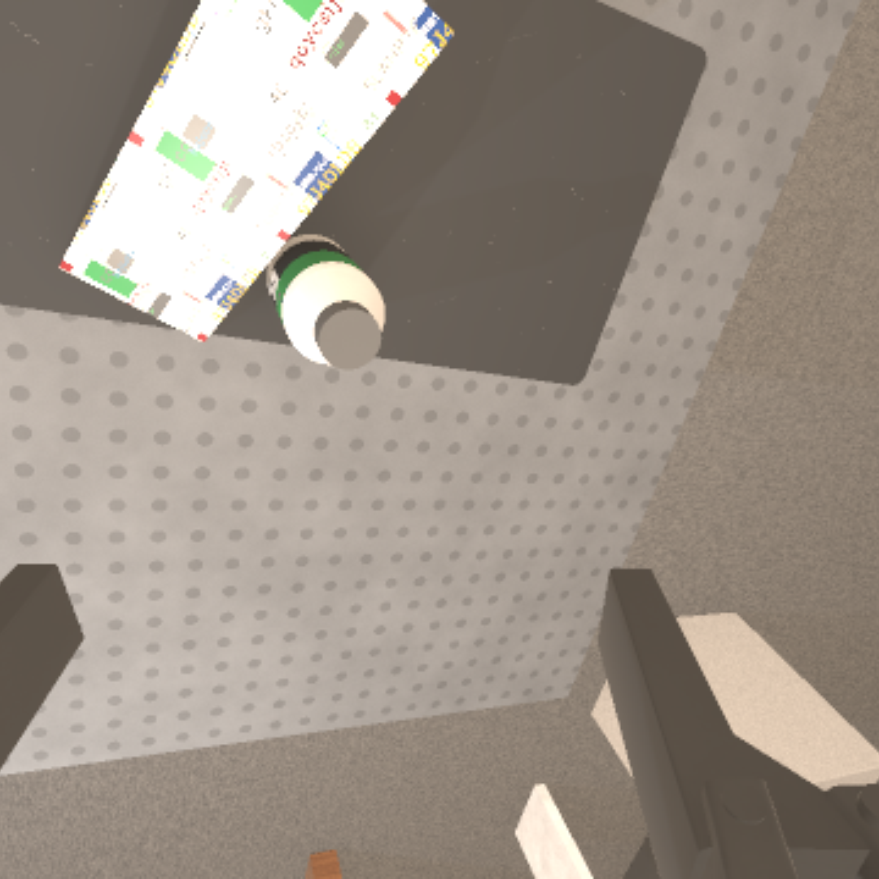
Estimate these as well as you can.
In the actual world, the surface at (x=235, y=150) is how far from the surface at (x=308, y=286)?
approx. 6.9cm
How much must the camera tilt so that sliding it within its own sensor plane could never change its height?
approx. 35 degrees
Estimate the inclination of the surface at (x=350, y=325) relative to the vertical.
approx. 89 degrees
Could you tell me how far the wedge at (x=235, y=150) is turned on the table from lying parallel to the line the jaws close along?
approx. 52 degrees
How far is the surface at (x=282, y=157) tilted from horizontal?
approx. 26 degrees
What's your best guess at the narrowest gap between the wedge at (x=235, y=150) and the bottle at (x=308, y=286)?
approx. 0.7cm
